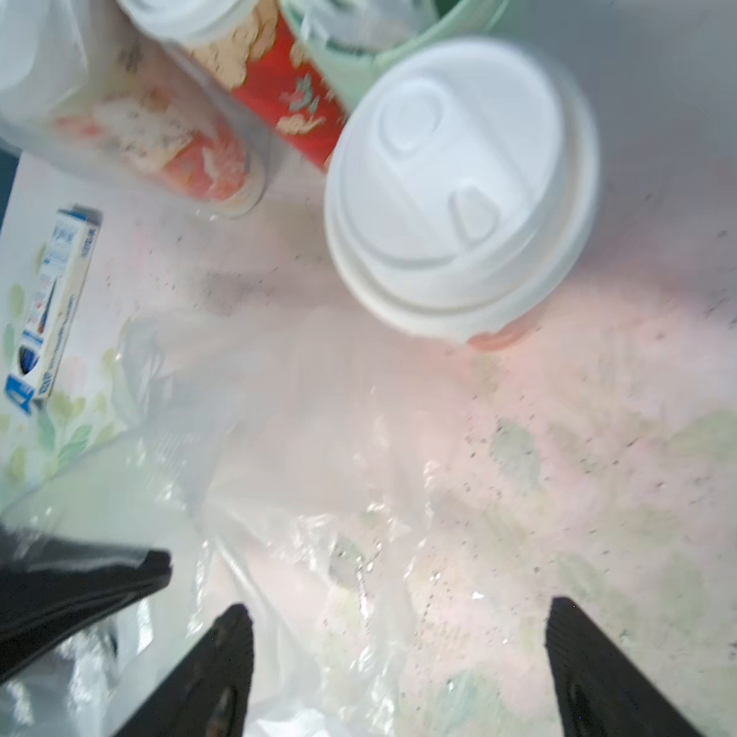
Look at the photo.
Q: Q: lateral offset of the plastic carrier bag near <270, 471> from the end effector's fingertips. Use centimetres. Count right as positive.
A: -10.2
Q: What distance along the pointing axis separates the jaws from the plastic carrier bag near <270, 471>? Use centimetres.
A: 21.8
Q: Relative to my fingertips, how far to the side is the white-lid cup near <463, 185>? Use centimetres. Count right as positive.
A: +2.1
